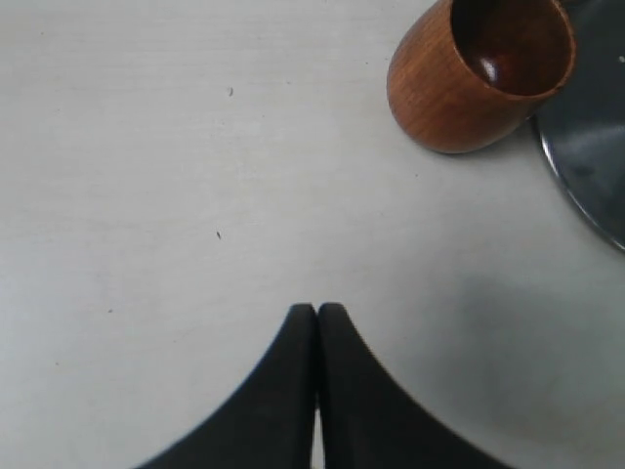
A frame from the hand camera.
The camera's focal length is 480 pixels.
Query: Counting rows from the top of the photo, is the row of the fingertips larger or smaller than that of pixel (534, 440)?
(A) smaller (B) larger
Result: (A)
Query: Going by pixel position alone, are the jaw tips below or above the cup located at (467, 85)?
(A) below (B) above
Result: (A)
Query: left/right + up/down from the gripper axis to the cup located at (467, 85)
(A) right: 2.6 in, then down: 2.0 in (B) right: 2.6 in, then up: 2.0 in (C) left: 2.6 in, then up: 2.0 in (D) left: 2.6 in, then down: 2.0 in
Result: (B)
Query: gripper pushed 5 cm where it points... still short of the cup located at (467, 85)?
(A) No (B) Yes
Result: (B)
